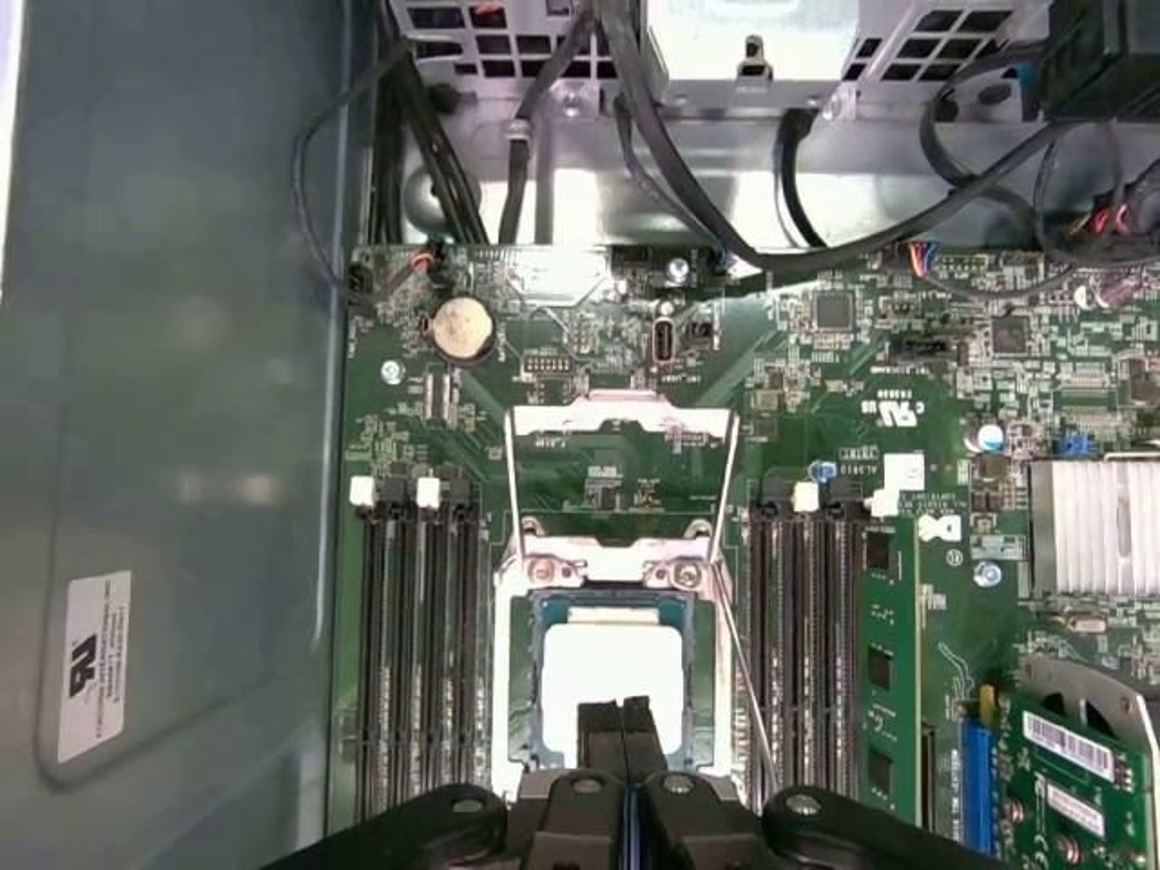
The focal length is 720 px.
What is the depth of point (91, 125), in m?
0.123
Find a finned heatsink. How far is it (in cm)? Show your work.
Position in the image: (1092, 526)
Opposite edges: (1095, 461), (1095, 593)
Span in pixels = 593 - 461 = 132 px
Actual span: about 4.1 cm
Distance from the camera = focal length * actual span / span in pixels = 720 * 4.1 / 132 = 22.4 cm
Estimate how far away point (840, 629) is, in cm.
22.5
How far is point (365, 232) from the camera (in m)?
0.256
